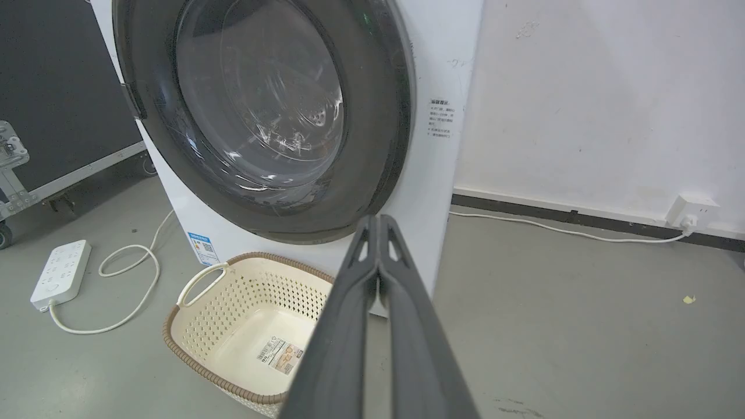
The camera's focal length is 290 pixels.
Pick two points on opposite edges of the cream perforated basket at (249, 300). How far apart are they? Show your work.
Actual span ≈ 26.3 cm
Endpoints: (214, 384), (269, 253)
Span in the image = sqrt((269 - 214)^2 + (384 - 253)^2) = 142 px
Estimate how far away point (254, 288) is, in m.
0.658
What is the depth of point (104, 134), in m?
1.021
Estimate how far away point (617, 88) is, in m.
0.705
